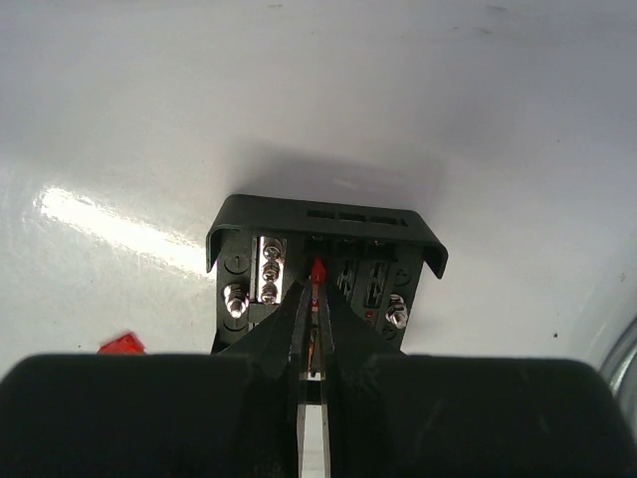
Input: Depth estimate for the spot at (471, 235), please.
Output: The camera is 177 millimetres from the spot at (471, 235).
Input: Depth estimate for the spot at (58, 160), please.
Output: The camera is 152 millimetres from the spot at (58, 160).
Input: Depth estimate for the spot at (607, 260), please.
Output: The camera is 187 millimetres from the spot at (607, 260).
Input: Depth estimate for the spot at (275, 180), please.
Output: The camera is 160 millimetres from the spot at (275, 180).
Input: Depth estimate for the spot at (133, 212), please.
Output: The camera is 163 millimetres from the spot at (133, 212).
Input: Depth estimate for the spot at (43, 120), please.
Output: The camera is 145 millimetres from the spot at (43, 120).
